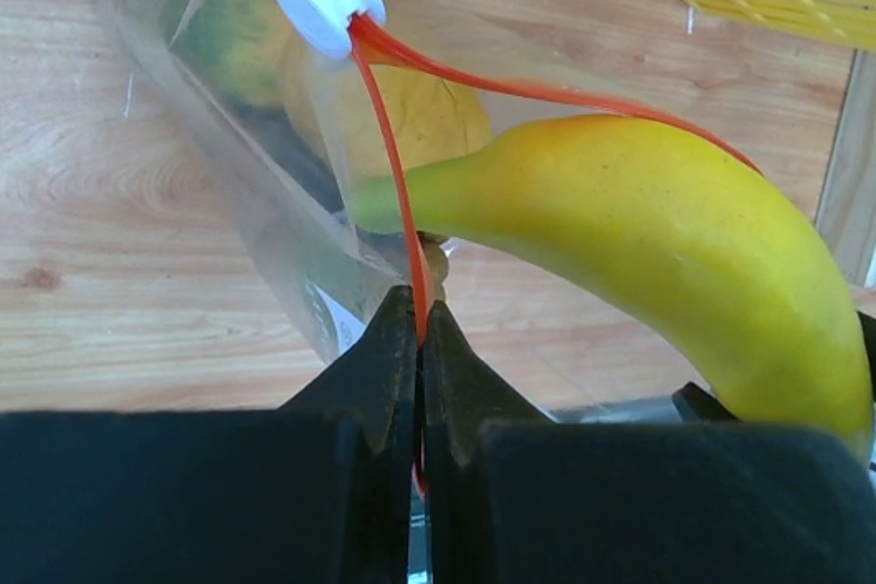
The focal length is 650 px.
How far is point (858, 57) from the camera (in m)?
0.488
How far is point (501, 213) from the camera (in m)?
0.119
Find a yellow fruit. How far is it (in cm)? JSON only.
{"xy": [634, 208], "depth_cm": 11.0}
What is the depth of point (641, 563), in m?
0.030
